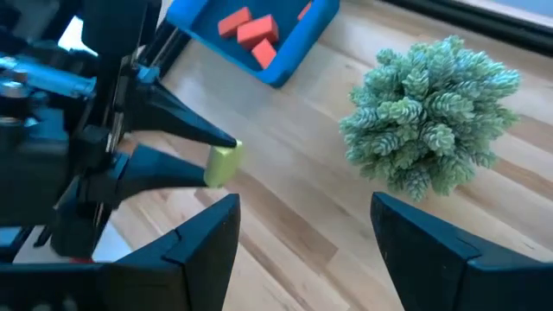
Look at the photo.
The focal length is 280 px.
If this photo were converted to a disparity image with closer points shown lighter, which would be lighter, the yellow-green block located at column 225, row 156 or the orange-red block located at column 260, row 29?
the yellow-green block

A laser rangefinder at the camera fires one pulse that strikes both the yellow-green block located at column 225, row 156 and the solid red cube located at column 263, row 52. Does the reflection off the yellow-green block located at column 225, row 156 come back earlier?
yes

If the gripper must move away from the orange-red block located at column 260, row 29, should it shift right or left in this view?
right

